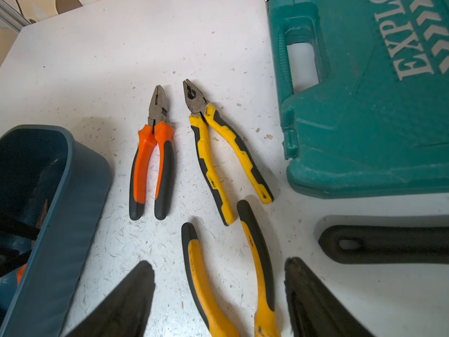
- How far to the side of the end effector does the yellow-handled pliers at x=205, y=114 lie?
- Left by 18 millimeters
- How far is the green tool case at x=384, y=129 from my fingertips?
- Around 131 millimeters
- how much distance between gripper fingers and the orange combination pliers at x=156, y=132
- Around 177 millimeters
- Point the gripper at the yellow-handled pliers at x=205, y=114: going by the camera picture, up or down?
- Up
- In this picture, how far from the camera is the yellow-handled pliers at x=205, y=114?
- Around 220 millimeters
